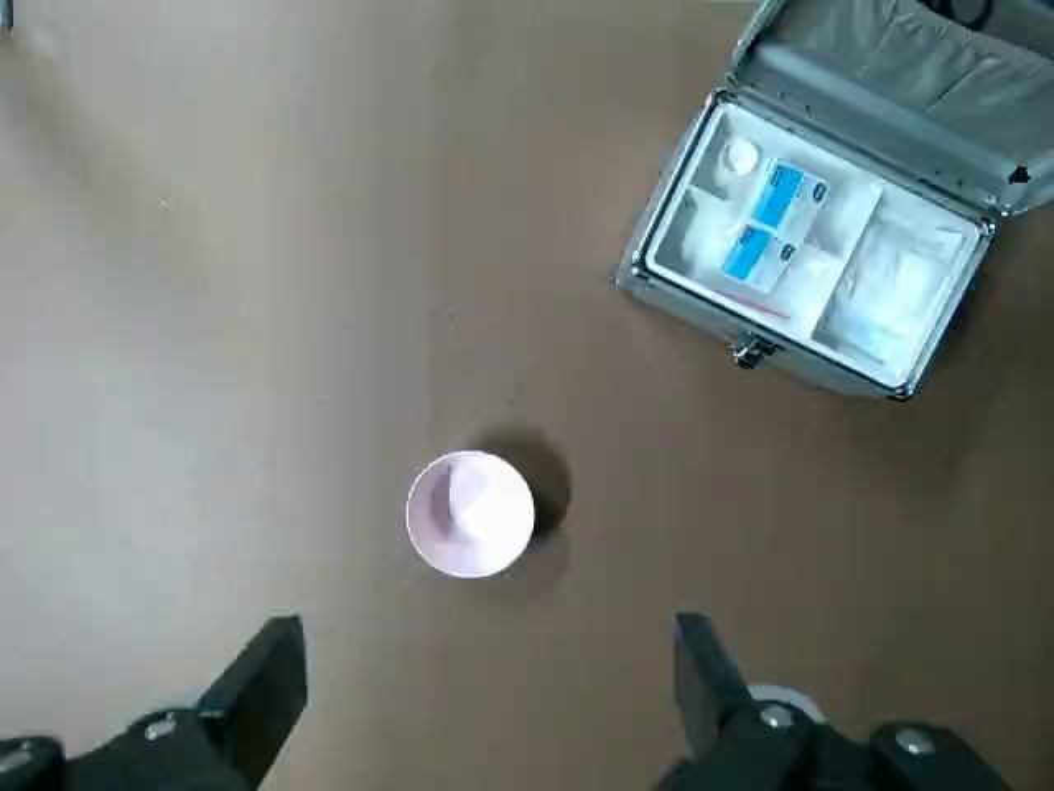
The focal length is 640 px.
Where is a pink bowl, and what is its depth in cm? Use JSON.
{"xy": [470, 503], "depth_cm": 63.3}
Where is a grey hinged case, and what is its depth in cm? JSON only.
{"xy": [832, 196], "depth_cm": 50.3}
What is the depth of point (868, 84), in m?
0.467
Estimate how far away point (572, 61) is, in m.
0.598
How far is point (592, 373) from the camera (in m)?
0.622
